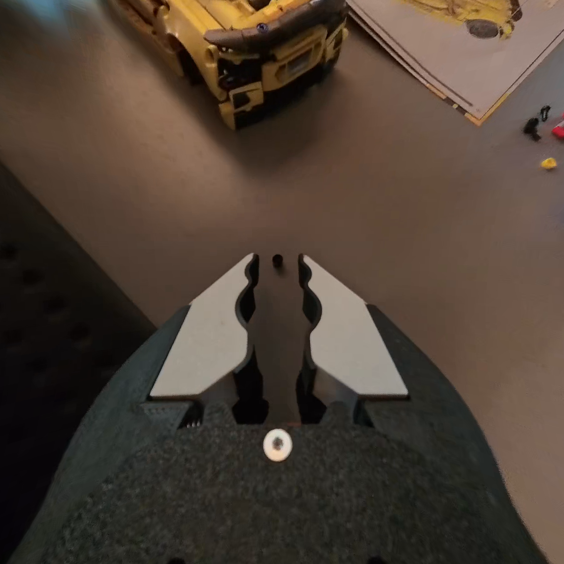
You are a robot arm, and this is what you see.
Please compare the point at column 519, row 484 and the point at column 563, row 174 and say which is nearer to the camera.
1) the point at column 519, row 484
2) the point at column 563, row 174
-> 1
Determine the distance from the point at column 563, row 174 to the point at column 455, row 252.
1) 12.1 centimeters
2) 122.0 centimeters
3) 26.1 centimeters
4) 56.5 centimeters
-> 1
Let me know the depth of the point at column 455, row 252.
1) 11.6 centimeters
2) 26.7 centimeters
3) 17.6 centimeters
4) 7.6 centimeters
-> 3
At what distance from the camera does the point at column 558, row 354 appear?
1) 9.8 centimeters
2) 16.3 centimeters
-> 2
Calculate the distance from the point at column 558, row 354 to the point at column 20, row 199.
1) 67.7 centimeters
2) 38.0 centimeters
-> 2
Find the distance between the point at column 424, row 308 and the camera.
1) 16.6 centimeters
2) 23.5 centimeters
-> 1
